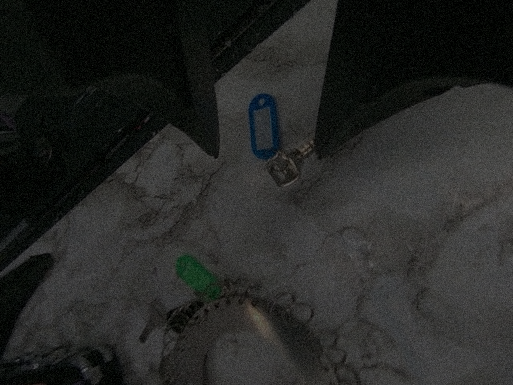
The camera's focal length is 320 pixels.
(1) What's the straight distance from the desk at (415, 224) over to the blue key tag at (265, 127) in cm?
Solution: Roughly 11.9 centimeters.
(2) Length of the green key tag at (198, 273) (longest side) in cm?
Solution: I make the green key tag at (198, 273) about 4.9 centimeters.
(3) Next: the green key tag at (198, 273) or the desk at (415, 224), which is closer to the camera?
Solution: The desk is closest.
